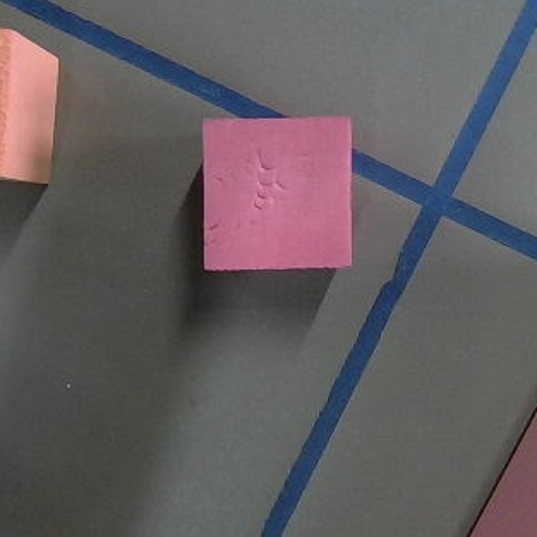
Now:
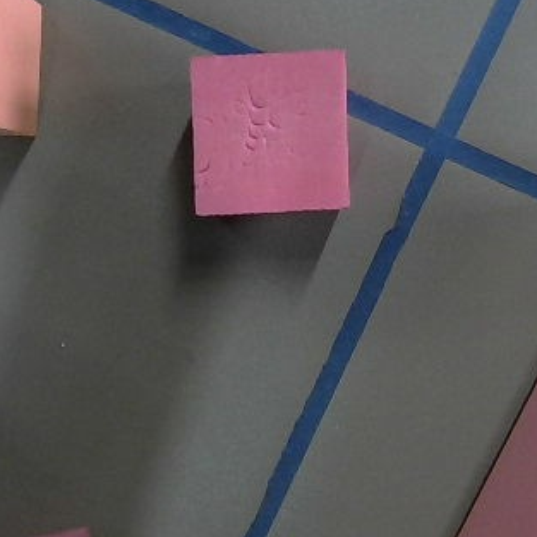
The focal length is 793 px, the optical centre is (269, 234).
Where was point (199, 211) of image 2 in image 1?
[208, 266]
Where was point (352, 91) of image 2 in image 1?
[355, 151]
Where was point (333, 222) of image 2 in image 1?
[333, 274]
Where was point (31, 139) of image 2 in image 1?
[44, 187]
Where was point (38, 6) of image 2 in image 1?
[55, 59]
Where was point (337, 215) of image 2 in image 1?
[337, 269]
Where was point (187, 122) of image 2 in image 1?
[196, 177]
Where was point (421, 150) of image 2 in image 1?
[419, 206]
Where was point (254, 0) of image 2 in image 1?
[263, 60]
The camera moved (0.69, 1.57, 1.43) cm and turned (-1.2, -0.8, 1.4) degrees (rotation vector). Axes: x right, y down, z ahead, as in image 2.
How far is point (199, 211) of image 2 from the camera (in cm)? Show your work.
Same point in image 1: (208, 266)
Lens distortion: small
With the camera's turn undone = (208, 266) rotated by (1.2, 0.8, -1.4) degrees = (220, 251)
Shift in y = 251 - 211 = 40 px
Pixels from centre = 251 - 234 = 17 px
Depth = (focal length * move down - pixels from centre * move ahead) / shift = (793 * 1.57 - 17 * 1.43) / 40 = (1245.01 - 24.31) / 40 = 1220.7 / 40 = 30.5 cm
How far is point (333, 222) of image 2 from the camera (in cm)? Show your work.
Same point in image 1: (333, 274)
Lens distortion: small
With the camera's turn undone = (333, 274) rotated by (1.2, 0.8, -1.4) degrees = (345, 256)
Shift in y = 256 - 222 = 34 px
Pixels from centre = 256 - 234 = 22 px
Depth = (focal length * move down - pixels from centre * move ahead) / shift = (793 * 1.57 - 22 * 1.43) / 34 = (1245.01 - 31.46) / 34 = 1213.55 / 34 = 35.7 cm
